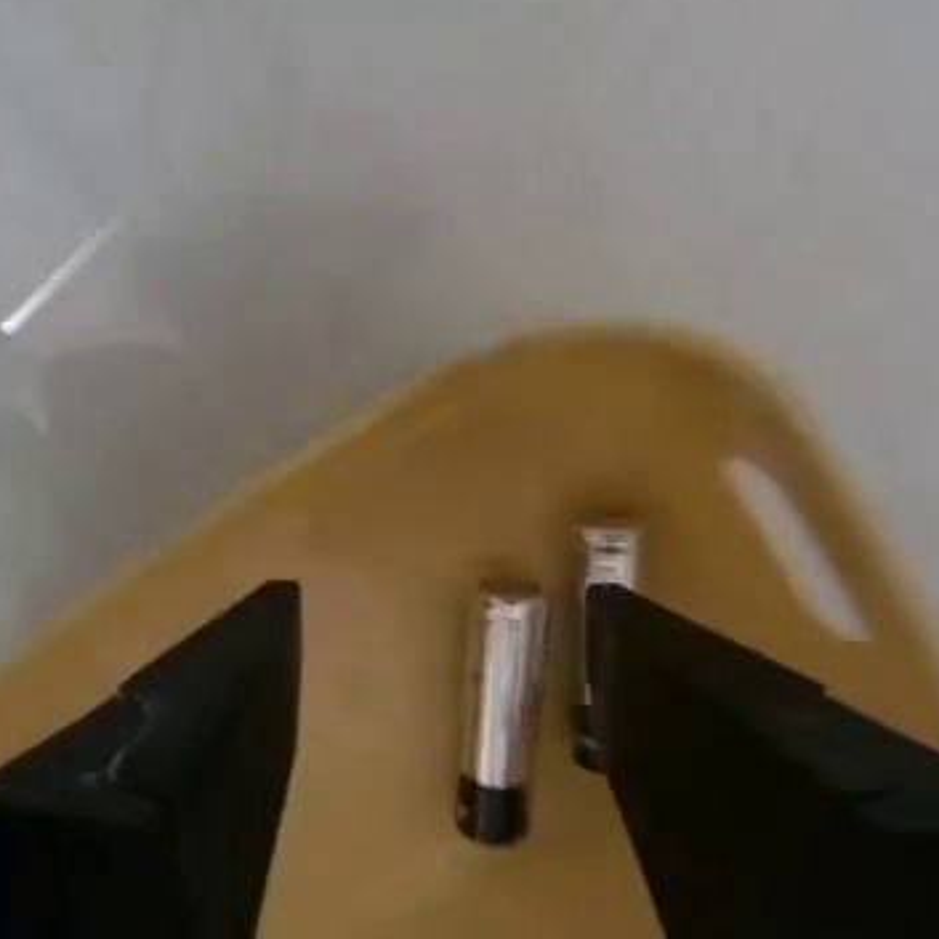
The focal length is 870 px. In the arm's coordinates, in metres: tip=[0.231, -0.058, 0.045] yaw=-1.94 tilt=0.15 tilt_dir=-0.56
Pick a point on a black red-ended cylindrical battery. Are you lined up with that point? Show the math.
Black red-ended cylindrical battery: at (506, 623)
Spot straight below the gripper: (407, 502)
Offset right in the image ≈ 0.017 m
Offset up in the image ≈ -0.018 m
Image right, in the arm's axes = (cos(yaw), sin(yaw)) = (cos(-1.94), sin(-1.94)) = (-0.361, -0.933)
Image up, in the arm's axes = (-sin(yaw), cos(yaw)) = (0.933, -0.361)
Move = offset right × image right + offset up × image up = 0.017 × (-0.361, -0.933) + (-0.018) × (0.933, -0.361) = (-0.023, -0.009) m
Target = tip + move = (0.231, -0.058) + (-0.023, -0.009) = (0.208, -0.067) m
Distance to move = √((-0.023)² + (-0.009)²) = 0.025 m
Lined up (within 0.02 m)? 0.025 ≥ 0.02, so no
